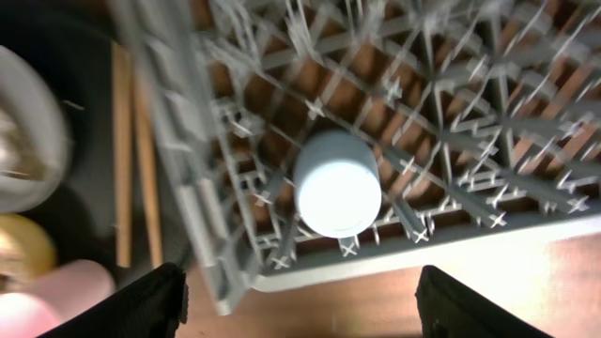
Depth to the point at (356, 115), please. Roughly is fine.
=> Maybe 29 cm.
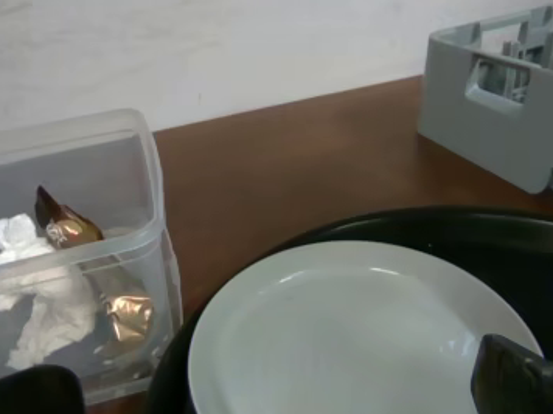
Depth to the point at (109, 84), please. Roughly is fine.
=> Maybe 57 cm.
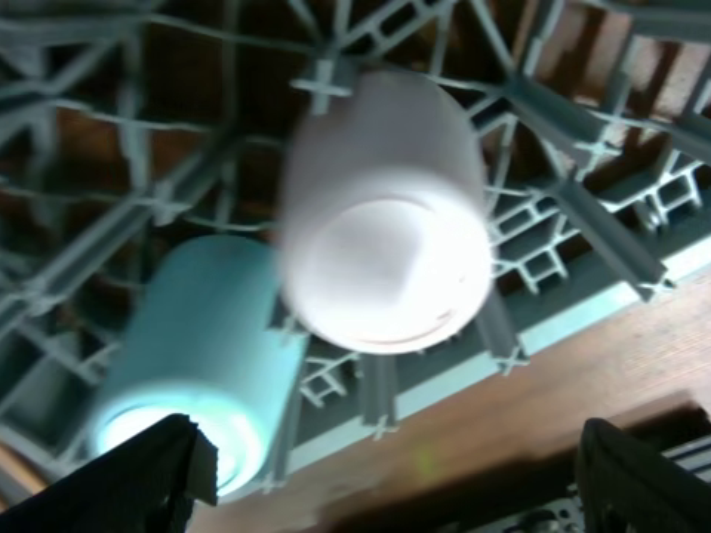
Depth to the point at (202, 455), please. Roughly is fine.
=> Maybe 10 cm.
